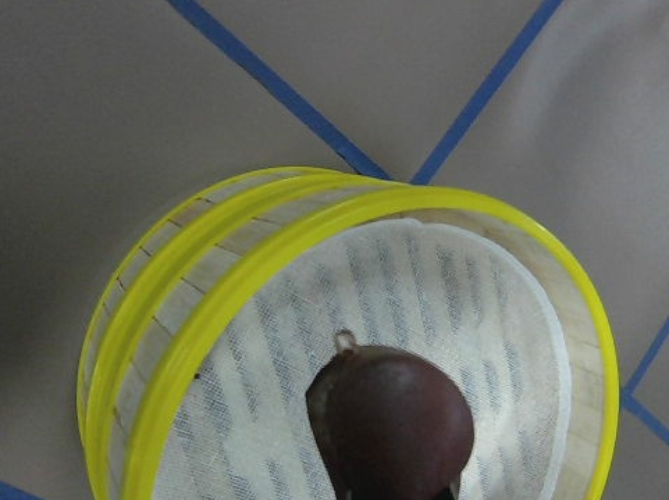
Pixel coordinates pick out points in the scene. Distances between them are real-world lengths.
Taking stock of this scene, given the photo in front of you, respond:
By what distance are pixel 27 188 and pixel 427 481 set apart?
0.776 feet

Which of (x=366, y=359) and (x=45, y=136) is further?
(x=45, y=136)

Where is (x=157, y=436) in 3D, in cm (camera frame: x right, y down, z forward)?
(-5.5, 5.8, 19.9)

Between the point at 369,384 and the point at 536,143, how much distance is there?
0.304 m

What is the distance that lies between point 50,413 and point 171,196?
4.70 inches

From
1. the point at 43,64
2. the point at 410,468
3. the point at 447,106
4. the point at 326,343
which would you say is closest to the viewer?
the point at 410,468

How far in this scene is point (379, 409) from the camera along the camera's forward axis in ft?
0.466

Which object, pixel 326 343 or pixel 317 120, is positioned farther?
pixel 317 120

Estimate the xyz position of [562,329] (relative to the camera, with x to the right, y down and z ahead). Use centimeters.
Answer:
(10.8, 3.8, 30.2)

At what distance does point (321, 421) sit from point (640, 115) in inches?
15.04

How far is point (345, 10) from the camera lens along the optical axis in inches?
13.63

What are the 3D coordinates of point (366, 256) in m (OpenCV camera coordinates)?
(0.013, 0.003, 0.259)

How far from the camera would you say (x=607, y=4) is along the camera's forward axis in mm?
417

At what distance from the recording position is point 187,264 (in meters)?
0.247

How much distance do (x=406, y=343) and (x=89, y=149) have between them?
171 mm

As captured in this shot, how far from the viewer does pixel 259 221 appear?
245 millimetres

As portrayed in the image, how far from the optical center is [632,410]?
1.557ft

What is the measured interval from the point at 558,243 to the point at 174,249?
160 millimetres

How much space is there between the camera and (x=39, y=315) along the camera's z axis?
0.303 metres

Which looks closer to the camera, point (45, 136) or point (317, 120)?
point (45, 136)

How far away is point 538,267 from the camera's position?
0.285m

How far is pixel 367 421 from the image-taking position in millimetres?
142

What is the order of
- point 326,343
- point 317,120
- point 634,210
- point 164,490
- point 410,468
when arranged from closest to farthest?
point 410,468 → point 164,490 → point 326,343 → point 317,120 → point 634,210
